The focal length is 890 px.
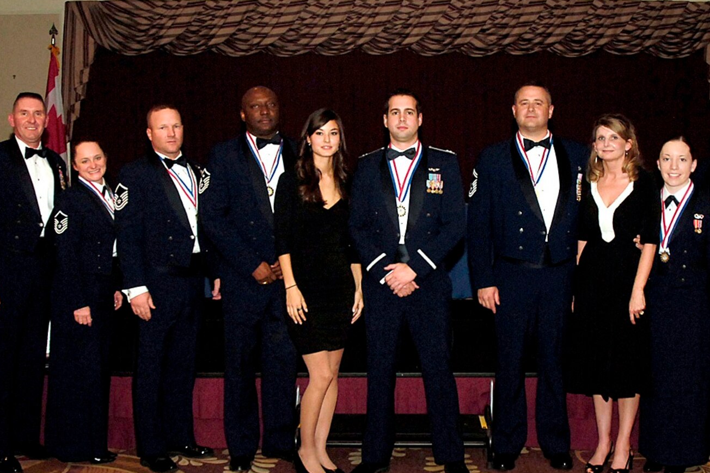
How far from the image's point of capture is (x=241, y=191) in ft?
13.3

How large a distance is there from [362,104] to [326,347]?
5.33m

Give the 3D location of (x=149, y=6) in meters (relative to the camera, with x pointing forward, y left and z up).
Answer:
(8.32, 1.86, 2.08)

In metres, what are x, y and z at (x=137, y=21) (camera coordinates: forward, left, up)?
(8.31, 1.96, 1.95)

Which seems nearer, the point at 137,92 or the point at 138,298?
the point at 138,298

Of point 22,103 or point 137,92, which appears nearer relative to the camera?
point 22,103

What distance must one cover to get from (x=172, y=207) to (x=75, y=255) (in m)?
0.50

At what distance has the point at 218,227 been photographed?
4015mm

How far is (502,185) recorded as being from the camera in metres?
3.98

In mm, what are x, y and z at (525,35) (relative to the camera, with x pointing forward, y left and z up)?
(8143, -1560, 1842)

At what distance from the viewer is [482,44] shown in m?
8.18

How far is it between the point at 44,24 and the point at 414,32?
11.4 ft

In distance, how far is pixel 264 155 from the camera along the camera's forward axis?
13.4ft

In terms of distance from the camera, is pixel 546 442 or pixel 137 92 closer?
pixel 546 442

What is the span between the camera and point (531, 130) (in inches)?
154

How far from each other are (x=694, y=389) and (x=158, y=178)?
2551mm

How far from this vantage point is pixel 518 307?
12.9ft

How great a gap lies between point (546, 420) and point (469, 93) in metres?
5.26

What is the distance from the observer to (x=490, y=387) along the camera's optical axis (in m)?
4.45

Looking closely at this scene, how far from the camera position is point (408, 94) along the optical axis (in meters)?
3.82

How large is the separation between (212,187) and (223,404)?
3.52ft
